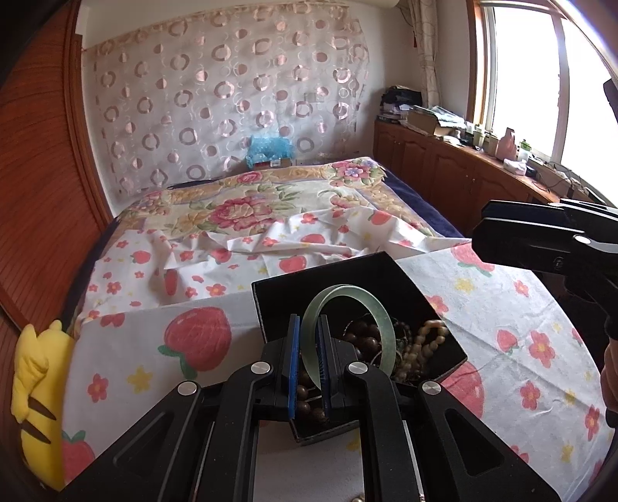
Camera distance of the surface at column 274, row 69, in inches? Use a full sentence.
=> The distance between the lens and the surface at column 274, row 69 is 53.7 inches.
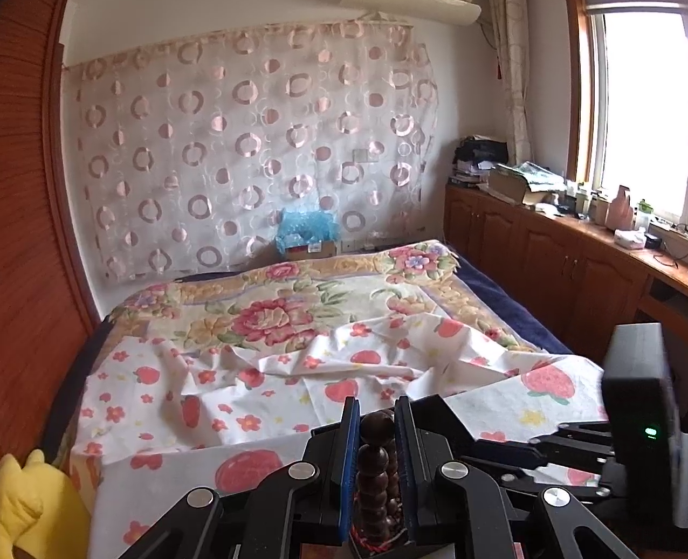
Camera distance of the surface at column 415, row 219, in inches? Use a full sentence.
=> The distance between the lens and the surface at column 415, row 219 is 87.4 inches.
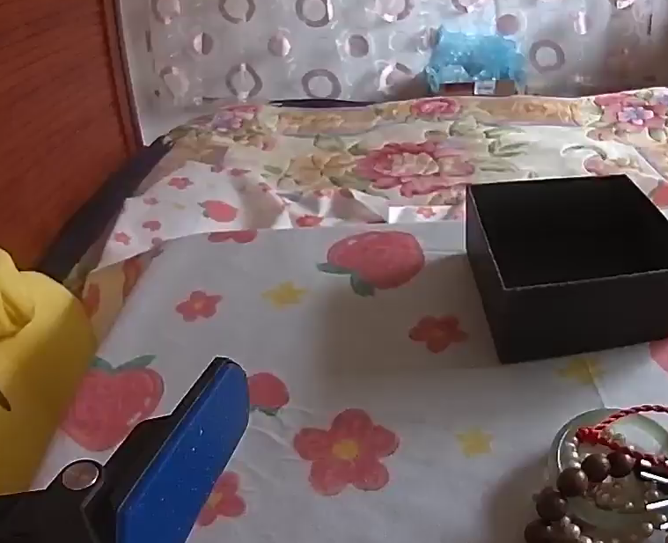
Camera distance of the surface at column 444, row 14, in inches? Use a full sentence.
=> The distance between the lens and the surface at column 444, row 14 is 76.7 inches.
